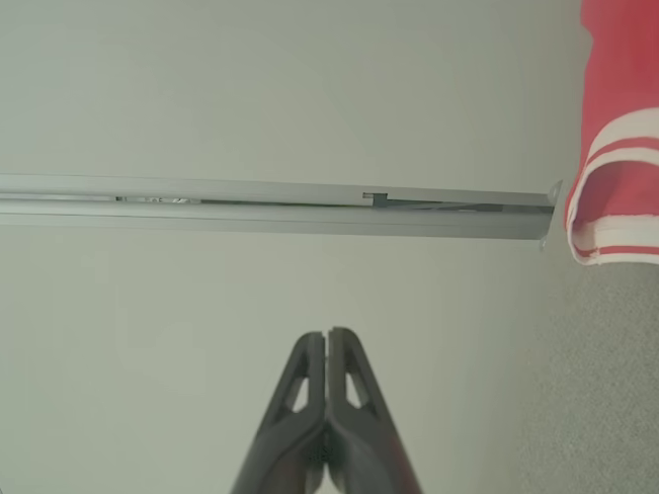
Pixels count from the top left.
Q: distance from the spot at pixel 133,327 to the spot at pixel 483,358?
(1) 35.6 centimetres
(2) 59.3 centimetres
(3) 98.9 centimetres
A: 2
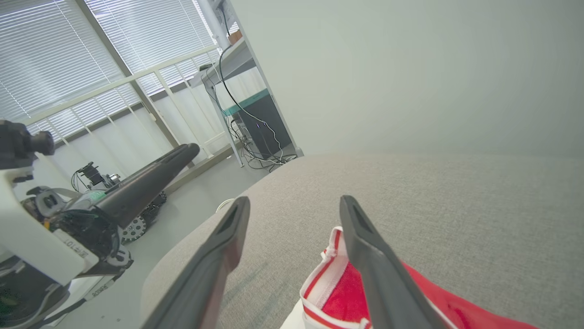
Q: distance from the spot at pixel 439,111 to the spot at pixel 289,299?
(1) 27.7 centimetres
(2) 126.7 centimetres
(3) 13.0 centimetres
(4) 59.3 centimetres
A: 4
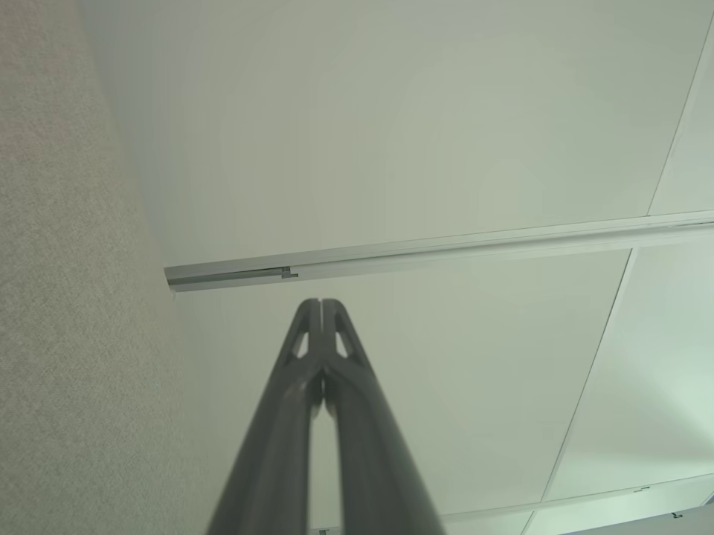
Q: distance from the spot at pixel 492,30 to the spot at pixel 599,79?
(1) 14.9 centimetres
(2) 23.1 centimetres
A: 2
